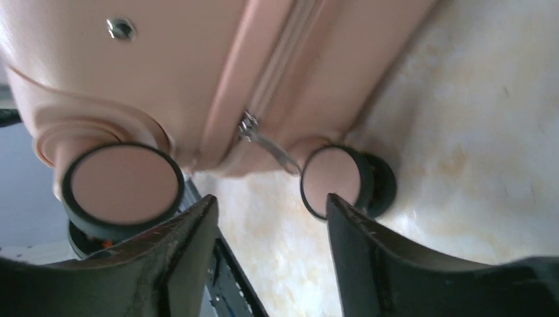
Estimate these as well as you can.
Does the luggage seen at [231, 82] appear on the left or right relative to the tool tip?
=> Pretty sure it's left.
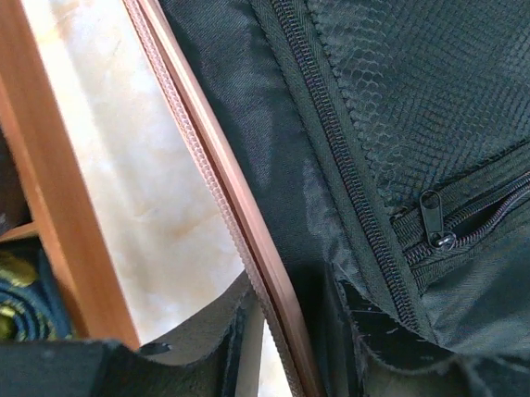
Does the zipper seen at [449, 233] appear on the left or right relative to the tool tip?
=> Pretty sure it's right.
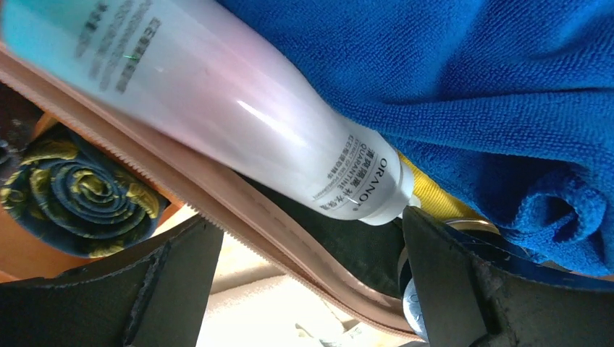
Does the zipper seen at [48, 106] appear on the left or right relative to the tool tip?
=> Pretty sure it's left.
